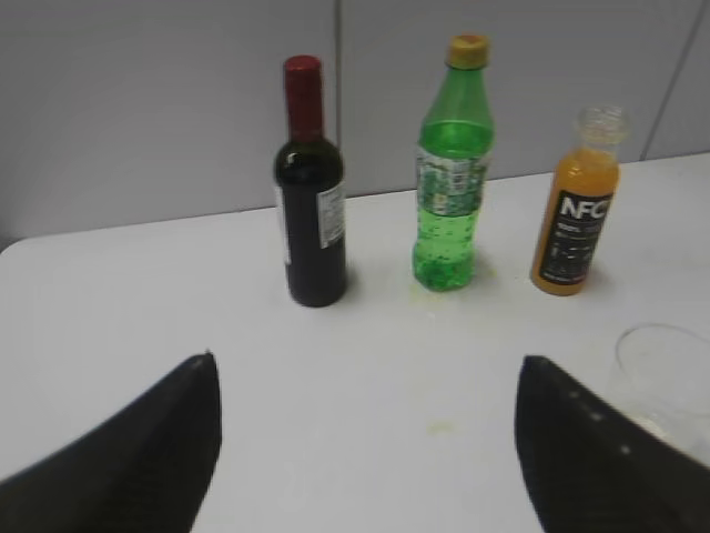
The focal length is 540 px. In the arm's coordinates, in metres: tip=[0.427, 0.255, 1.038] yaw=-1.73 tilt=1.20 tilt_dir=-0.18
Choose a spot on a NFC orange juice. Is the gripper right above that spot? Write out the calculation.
NFC orange juice: at (577, 212)
Where the gripper would land: below the picture
Offset right in the picture ≈ 0.196 m
Offset up in the picture ≈ 0.312 m
Picture right, in the arm's axes = (cos(yaw), sin(yaw)) = (cos(-1.73), sin(-1.73)) = (-0.159, -0.987)
Picture up, in the arm's axes = (-sin(yaw), cos(yaw)) = (0.987, -0.159)
Move = offset right × picture right + offset up × picture up = 0.196 × (-0.159, -0.987) + 0.312 × (0.987, -0.159) = (0.277, -0.243) m
New position = tip + move = (0.427, 0.255) + (0.277, -0.243) = (0.704, 0.012) m
Length of the move = √(0.277² + (-0.243)²) = 0.368 m
Lined up (within 0.02 m)? 0.368 ≥ 0.02, so no
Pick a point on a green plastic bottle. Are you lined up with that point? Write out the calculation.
Green plastic bottle: at (454, 189)
Where the gripper would land: below the picture
Offset right in the picture ≈ 0.087 m
Offset up in the picture ≈ 0.320 m
Picture right, in the arm's axes = (cos(yaw), sin(yaw)) = (cos(-1.73), sin(-1.73)) = (-0.159, -0.987)
Picture up, in the arm's axes = (-sin(yaw), cos(yaw)) = (0.987, -0.159)
Move = offset right × picture right + offset up × picture up = 0.087 × (-0.159, -0.987) + 0.320 × (0.987, -0.159) = (0.302, -0.137) m
New position = tip + move = (0.427, 0.255) + (0.302, -0.137) = (0.729, 0.118) m
Length of the move = √(0.302² + (-0.137)²) = 0.332 m
Lined up (within 0.02 m)? 0.332 ≥ 0.02, so no
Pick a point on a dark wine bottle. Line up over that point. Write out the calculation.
Dark wine bottle: at (312, 212)
Where the gripper would land: below the picture
Offset right in the picture ≈ -0.034 m
Offset up in the picture ≈ 0.294 m
Picture right, in the arm's axes = (cos(yaw), sin(yaw)) = (cos(-1.73), sin(-1.73)) = (-0.159, -0.987)
Picture up, in the arm's axes = (-sin(yaw), cos(yaw)) = (0.987, -0.159)
Move = offset right × picture right + offset up × picture up = -0.034 × (-0.159, -0.987) + 0.294 × (0.987, -0.159) = (0.296, -0.013) m
New position = tip + move = (0.427, 0.255) + (0.296, -0.013) = (0.723, 0.242) m
Length of the move = √(0.296² + (-0.013)²) = 0.296 m
Lined up before the move (within 0.02 m)? 0.296 ≥ 0.02, so no
